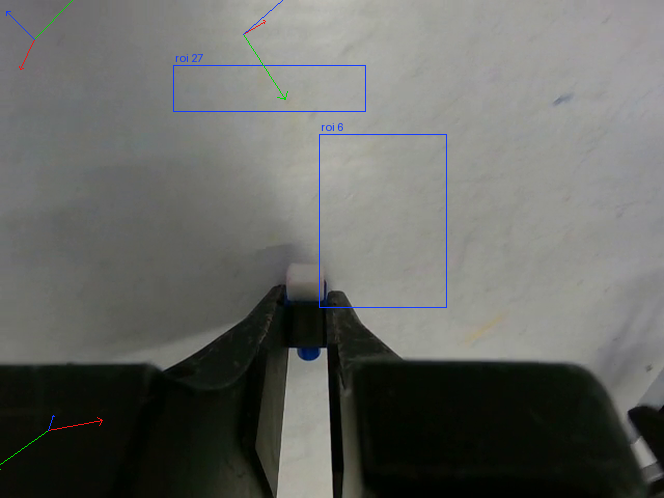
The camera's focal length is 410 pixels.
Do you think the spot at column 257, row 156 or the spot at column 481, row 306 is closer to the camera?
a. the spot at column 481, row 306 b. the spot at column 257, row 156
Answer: b. the spot at column 257, row 156
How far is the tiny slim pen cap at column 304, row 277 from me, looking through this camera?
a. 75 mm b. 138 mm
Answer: b. 138 mm
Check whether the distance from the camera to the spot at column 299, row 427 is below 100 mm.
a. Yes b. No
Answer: b. No
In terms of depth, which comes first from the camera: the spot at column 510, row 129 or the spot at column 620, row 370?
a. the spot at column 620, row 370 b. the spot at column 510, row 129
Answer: b. the spot at column 510, row 129
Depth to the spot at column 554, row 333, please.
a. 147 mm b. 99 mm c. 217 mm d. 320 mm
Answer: c. 217 mm
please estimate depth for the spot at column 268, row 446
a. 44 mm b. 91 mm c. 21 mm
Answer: b. 91 mm
